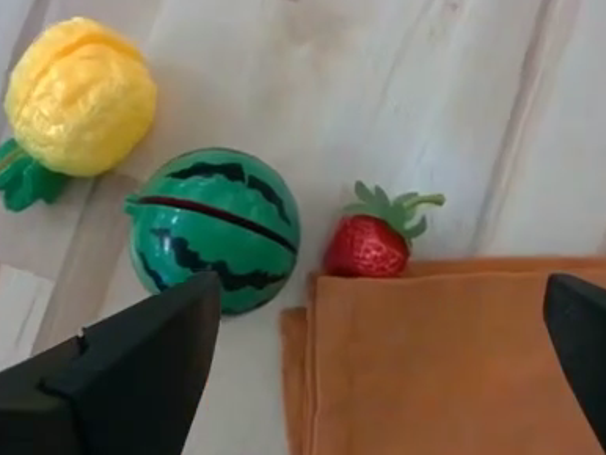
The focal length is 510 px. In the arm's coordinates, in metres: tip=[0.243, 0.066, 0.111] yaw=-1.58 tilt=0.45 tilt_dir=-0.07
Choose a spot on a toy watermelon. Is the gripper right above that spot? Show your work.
Toy watermelon: pixel (214, 211)
Where the gripper would land: (358, 276)
Error right in the picture: about -0.049 m
Error up in the picture: about 0.023 m
Picture right, in the arm's axes = (cos(yaw), sin(yaw)) = (cos(-1.58), sin(-1.58)) = (-0.009, -1.000)
Picture up, in the arm's axes = (-sin(yaw), cos(yaw)) = (1.000, -0.009)
Move = error right * picture right + error up * picture up = -0.049 * (-0.009, -1.000) + 0.023 * (1.000, -0.009) = (0.023, 0.049) m
Goal = tip + move = (0.243, 0.066) + (0.023, 0.049) = (0.266, 0.115) m
Distance to move = sqrt(0.023^2 + 0.049^2) = 0.054 m
Lined up (within 0.02 m)? 0.054 >= 0.02, so no
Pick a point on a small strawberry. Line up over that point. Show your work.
Small strawberry: pixel (368, 253)
Where the gripper would land: (358, 276)
Error right in the picture: about 0.003 m
Error up in the picture: about 0.009 m
Picture right, in the arm's axes = (cos(yaw), sin(yaw)) = (cos(-1.58), sin(-1.58)) = (-0.009, -1.000)
Picture up, in the arm's axes = (-sin(yaw), cos(yaw)) = (1.000, -0.009)
Move = error right * picture right + error up * picture up = 0.003 * (-0.009, -1.000) + 0.009 * (1.000, -0.009) = (0.009, -0.003) m
Goal = tip + move = (0.243, 0.066) + (0.009, -0.003) = (0.252, 0.063) m
Distance to move = sqrt(0.009^2 + (-0.003)^2) = 0.009 m
Lined up to begin with (within 0.02 m)? 0.009 < 0.02, so yes
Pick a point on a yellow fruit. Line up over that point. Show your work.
Yellow fruit: pixel (80, 93)
Where the gripper would land: (358, 276)
Error right in the picture: about -0.099 m
Error up in the picture: about 0.064 m
Picture right, in the arm's axes = (cos(yaw), sin(yaw)) = (cos(-1.58), sin(-1.58)) = (-0.009, -1.000)
Picture up, in the arm's axes = (-sin(yaw), cos(yaw)) = (1.000, -0.009)
Move = error right * picture right + error up * picture up = -0.099 * (-0.009, -1.000) + 0.064 * (1.000, -0.009) = (0.065, 0.098) m
Goal = tip + move = (0.243, 0.066) + (0.065, 0.098) = (0.308, 0.164) m
Distance to move = sqrt(0.065^2 + 0.098^2) = 0.118 m
Lined up to begin with (within 0.02 m)? 0.118 >= 0.02, so no
